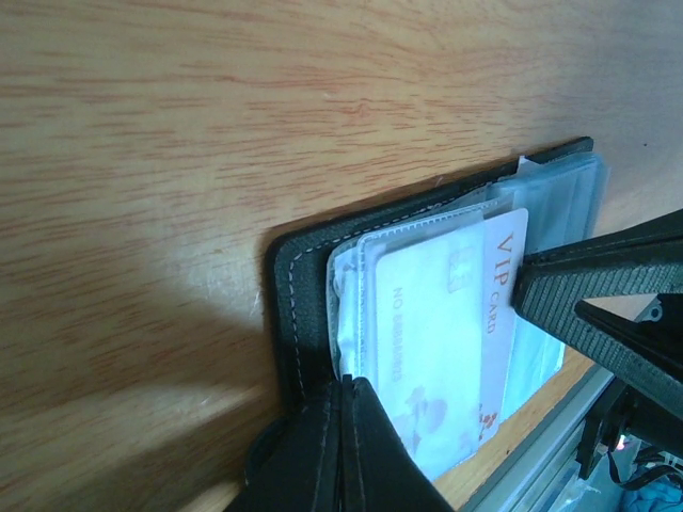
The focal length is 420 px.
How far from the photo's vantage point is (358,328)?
0.302ft

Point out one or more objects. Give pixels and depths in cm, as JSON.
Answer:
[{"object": "whitish credit card", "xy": [447, 330], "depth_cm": 11.5}]

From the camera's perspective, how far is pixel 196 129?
2.51 inches

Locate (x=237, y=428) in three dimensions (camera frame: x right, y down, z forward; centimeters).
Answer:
(-2.1, 3.6, 8.6)

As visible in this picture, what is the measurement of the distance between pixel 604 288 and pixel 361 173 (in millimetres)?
77

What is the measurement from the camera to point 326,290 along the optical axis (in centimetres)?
8.6

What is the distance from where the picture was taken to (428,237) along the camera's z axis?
10.0cm

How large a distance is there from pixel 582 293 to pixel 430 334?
0.149 feet

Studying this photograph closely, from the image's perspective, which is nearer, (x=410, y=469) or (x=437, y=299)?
(x=410, y=469)

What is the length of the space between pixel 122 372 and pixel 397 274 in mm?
58

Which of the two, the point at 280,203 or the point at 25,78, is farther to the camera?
the point at 280,203

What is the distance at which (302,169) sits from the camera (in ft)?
0.260

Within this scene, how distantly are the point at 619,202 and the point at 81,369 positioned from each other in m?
0.263

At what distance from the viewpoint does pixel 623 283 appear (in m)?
0.112

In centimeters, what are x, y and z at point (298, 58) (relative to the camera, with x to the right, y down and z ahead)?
(-0.7, -3.4, 7.2)

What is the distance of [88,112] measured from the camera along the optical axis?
2.11 inches

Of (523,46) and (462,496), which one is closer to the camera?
(523,46)

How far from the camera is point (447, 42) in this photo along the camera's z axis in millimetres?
97
